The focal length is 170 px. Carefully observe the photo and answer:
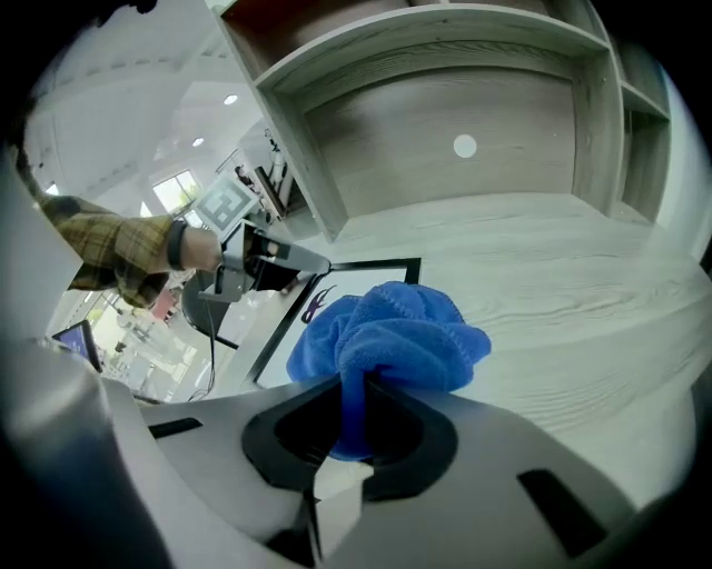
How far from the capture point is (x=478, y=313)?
0.133 meters

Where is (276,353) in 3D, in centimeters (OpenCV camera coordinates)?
(-9.2, 7.6, 17.6)

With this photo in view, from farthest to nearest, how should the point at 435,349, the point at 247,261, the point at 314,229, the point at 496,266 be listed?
the point at 314,229 > the point at 247,261 > the point at 496,266 > the point at 435,349

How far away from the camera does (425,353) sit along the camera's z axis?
86 millimetres

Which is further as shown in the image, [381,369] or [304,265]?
[304,265]

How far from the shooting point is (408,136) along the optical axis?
264 millimetres

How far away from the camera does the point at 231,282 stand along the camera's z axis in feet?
0.612

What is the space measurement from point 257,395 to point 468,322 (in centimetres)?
16.3

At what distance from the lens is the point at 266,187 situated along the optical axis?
2.973m

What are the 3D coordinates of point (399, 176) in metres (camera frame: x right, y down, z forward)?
(0.098, -0.252, 0.329)

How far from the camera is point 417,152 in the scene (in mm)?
284

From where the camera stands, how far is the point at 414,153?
0.288 meters

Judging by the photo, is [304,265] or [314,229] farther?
[314,229]

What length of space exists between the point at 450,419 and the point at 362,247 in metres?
0.271

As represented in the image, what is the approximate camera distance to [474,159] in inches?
10.18

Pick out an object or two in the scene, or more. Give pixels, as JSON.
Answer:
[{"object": "cloth", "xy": [389, 330]}]

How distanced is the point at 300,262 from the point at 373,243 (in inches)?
5.22

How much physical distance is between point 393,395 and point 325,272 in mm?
196
